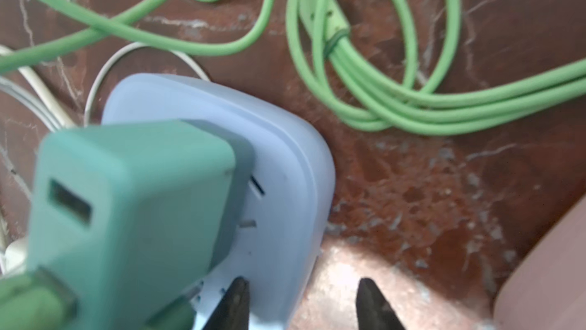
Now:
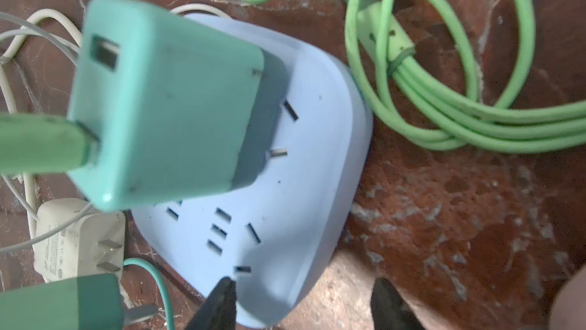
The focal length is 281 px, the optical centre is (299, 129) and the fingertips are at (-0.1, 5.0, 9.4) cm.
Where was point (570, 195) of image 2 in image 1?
[514, 198]
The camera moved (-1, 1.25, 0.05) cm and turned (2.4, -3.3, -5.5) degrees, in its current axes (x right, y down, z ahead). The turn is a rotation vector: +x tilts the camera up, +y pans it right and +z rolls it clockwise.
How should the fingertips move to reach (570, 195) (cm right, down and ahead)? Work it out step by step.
Same point in image 1: (514, 198)
Lens distortion: small
Corrected for the turn = (514, 198) rotated by (-2.4, 3.3, 5.5) degrees = (535, 237)
Disparity in y = 237 - 195 = 42 px
Pixels from centre = 237 - 129 = 108 px
Depth = (focal length * move down - pixels from centre * move ahead) / disparity = (281 * 1.25 - 108 * 0.05) / 42 = (351.25 - 5.4) / 42 = 345.85 / 42 = 8.2 cm
Right of the camera = (x - centre x) * depth / focal length = (570 - 299) * 8.2 / 281 = 7.9 cm
Down from the camera = (y - centre y) * depth / focal length = (195 - 129) * 8.2 / 281 = 1.9 cm
Offset = (right, down, depth) - fingertips = (7.9, 1.9, 8.2) - (-0.1, 5.0, 9.4) = (8.0, -3.1, -1.2) cm
Between the fingers? no
